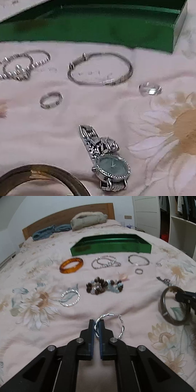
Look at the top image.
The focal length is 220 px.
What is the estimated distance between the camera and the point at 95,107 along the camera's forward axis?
18.6cm

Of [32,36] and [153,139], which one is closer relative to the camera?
[153,139]

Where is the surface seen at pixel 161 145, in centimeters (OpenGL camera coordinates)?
(4.3, -3.1, -14.4)

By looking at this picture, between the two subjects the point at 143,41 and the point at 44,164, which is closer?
the point at 44,164

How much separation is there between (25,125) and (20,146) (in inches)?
0.92

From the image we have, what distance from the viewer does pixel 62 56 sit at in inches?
10.85

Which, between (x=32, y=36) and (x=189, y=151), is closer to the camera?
(x=189, y=151)

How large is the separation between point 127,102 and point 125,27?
122mm

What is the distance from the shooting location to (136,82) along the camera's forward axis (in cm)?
21.0

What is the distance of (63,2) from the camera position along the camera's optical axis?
1.680ft

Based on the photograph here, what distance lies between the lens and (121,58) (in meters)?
0.26

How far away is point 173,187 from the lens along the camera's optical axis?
11.7 cm

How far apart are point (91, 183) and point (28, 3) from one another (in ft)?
2.23

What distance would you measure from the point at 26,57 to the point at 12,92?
8.2 cm

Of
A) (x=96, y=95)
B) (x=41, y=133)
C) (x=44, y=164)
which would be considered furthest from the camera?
(x=96, y=95)

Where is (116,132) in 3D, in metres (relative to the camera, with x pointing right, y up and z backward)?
(0.014, -0.025, -0.159)

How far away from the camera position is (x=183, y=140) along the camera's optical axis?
0.473 ft

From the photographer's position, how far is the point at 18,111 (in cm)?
19.2

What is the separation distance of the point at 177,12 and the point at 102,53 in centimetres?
24.3

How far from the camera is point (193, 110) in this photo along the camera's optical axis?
16.8 cm

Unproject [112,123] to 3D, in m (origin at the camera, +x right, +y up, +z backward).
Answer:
(0.011, -0.019, -0.168)

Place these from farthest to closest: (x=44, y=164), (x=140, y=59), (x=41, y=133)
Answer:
(x=140, y=59)
(x=41, y=133)
(x=44, y=164)

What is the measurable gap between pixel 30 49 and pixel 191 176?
0.27 metres
